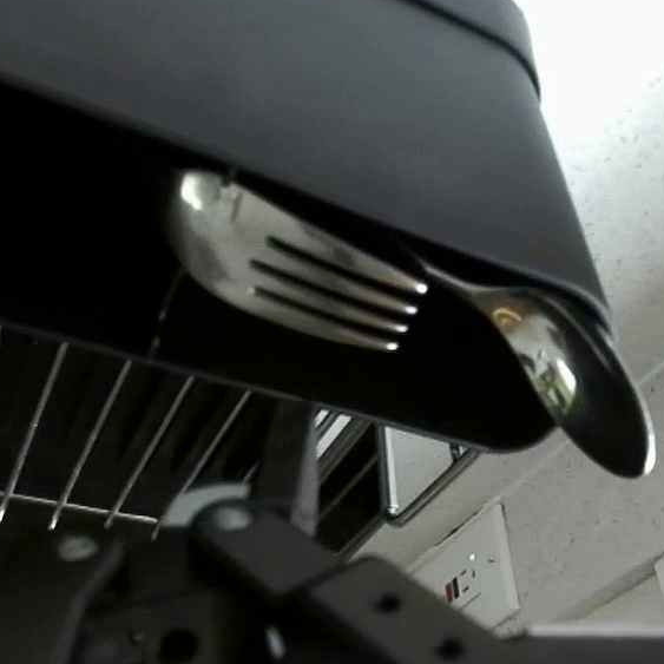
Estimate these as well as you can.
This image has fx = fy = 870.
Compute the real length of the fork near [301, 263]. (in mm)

About 52 mm

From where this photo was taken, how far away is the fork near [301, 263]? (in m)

About 0.167 m

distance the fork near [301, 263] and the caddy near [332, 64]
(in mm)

About 56 mm

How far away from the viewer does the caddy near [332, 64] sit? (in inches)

About 7.7 in

